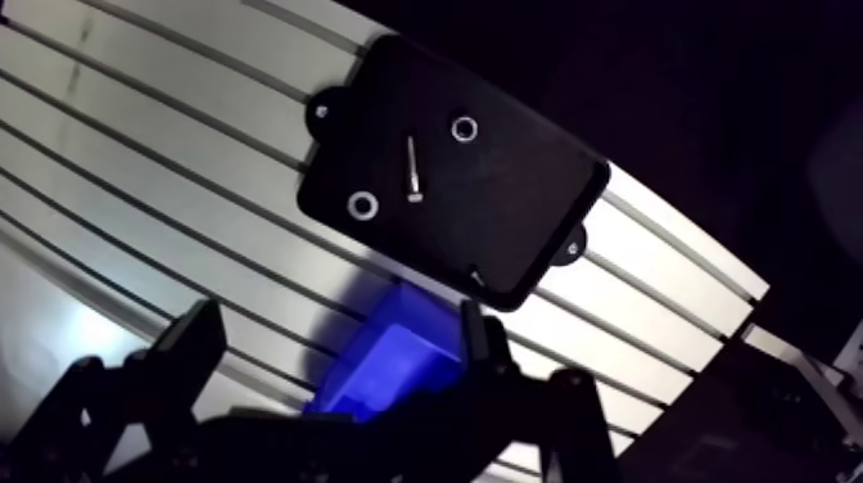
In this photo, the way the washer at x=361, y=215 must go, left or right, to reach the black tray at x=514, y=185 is right.
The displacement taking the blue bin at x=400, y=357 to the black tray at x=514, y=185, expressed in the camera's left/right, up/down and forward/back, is 91 millimeters to the right, 147 millimeters up and 75 millimeters back.
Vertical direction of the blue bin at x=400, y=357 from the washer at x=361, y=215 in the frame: down
